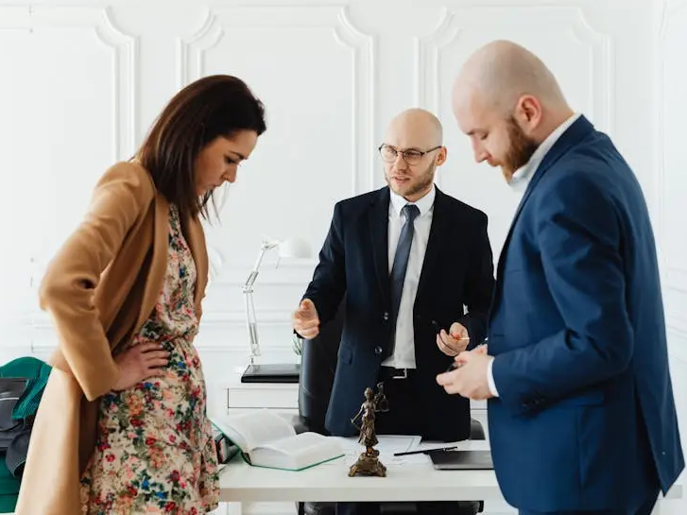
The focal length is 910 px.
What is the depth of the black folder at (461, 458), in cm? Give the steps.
Edge pixels: (430, 460), (492, 459)
Actual size ≈ 16.5 cm
Apparent size = √((492 - 430)² + (460 - 459)²) = 62 px
Depth = focal length × actual size / apparent size = 910 × 16.5 / 62 = 242.2 cm
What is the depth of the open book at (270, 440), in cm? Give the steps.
Edge pixels: (213, 420), (345, 452)
Actual size ≈ 37.4 cm
Apparent size = √((345 - 213)² + (452 - 420)²) = 136 px
Depth = focal length × actual size / apparent size = 910 × 37.4 / 136 = 250.2 cm
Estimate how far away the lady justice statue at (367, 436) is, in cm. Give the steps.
Edge pixels: (367, 387), (367, 477)
Actual size ≈ 23.2 cm
Apparent size = 477 - 387 = 90 px
Depth = focal length × actual size / apparent size = 910 × 23.2 / 90 = 234.6 cm
